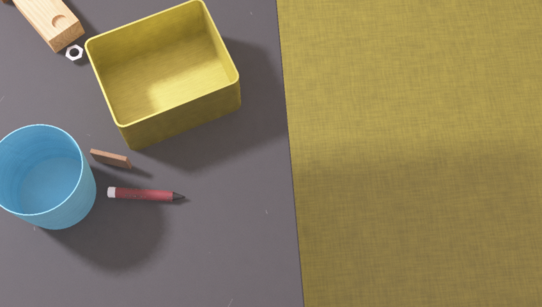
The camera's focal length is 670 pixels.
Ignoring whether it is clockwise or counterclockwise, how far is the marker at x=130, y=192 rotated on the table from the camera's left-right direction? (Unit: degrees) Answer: 4 deg
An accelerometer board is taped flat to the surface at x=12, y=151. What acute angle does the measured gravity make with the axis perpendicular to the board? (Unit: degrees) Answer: 87 deg
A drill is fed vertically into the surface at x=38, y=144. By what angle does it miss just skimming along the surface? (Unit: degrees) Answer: 5 deg
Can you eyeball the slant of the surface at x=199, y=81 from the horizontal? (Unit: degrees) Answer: 0 deg
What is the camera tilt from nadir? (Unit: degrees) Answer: 20 deg
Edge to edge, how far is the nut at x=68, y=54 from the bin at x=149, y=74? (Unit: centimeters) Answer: 4cm
